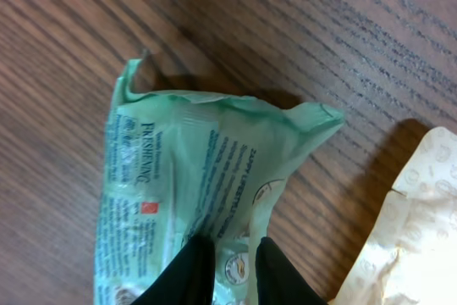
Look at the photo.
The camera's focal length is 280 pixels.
Sweeping your eyes across this photo in one direction, from which side, right or left, should you start so that the green packet seen at x=206, y=149 is seen before the PanTree pouch seen at x=428, y=262?

left

Suppose the image were accidentally flipped horizontally. Would the green packet seen at x=206, y=149 then show up to the left or right of the PanTree pouch seen at x=428, y=262?

right

